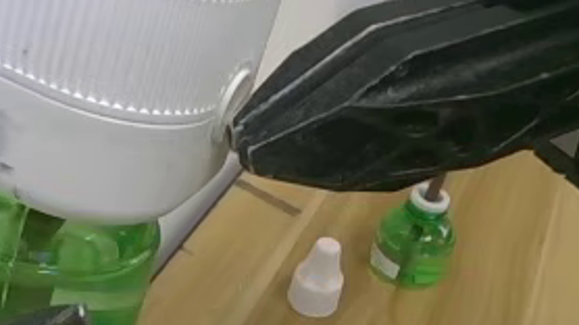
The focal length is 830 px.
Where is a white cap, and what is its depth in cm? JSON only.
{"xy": [317, 278], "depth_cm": 41.4}
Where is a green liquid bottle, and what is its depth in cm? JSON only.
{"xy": [30, 259], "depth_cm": 12.0}
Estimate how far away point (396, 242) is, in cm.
44.3
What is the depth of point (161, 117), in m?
0.11
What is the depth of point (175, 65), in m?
0.11
